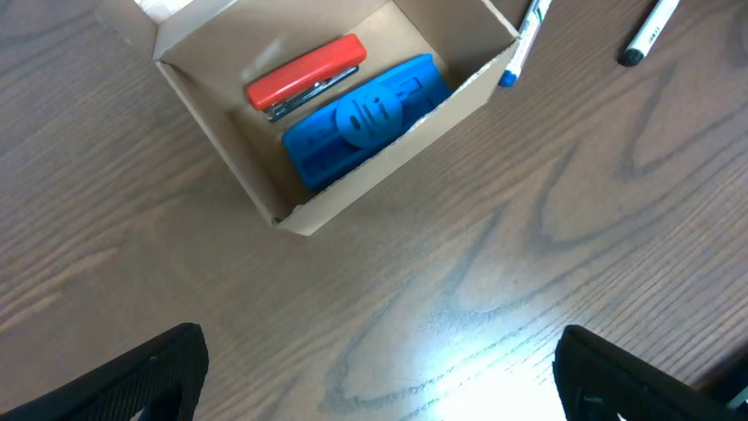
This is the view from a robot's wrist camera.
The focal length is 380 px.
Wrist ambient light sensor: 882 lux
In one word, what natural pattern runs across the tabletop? Woodgrain
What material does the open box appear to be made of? Cardboard
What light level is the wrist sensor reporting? 882 lux
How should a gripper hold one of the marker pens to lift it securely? Across its barrel, near the middle
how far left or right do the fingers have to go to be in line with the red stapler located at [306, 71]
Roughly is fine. 6 cm left
